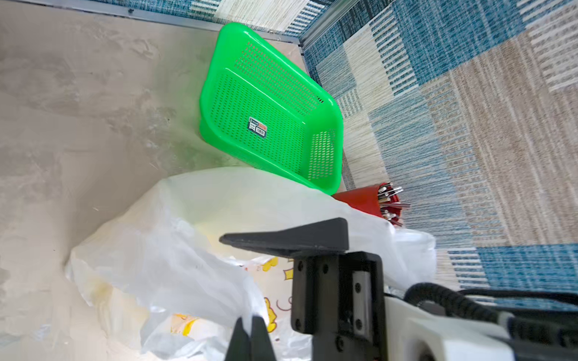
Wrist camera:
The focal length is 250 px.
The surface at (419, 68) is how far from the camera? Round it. 69 centimetres.
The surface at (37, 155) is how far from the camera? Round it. 32 centimetres.
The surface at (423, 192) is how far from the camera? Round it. 75 centimetres.
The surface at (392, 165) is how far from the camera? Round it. 79 centimetres.
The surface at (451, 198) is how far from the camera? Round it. 70 centimetres.
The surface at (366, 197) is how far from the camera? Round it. 63 centimetres.
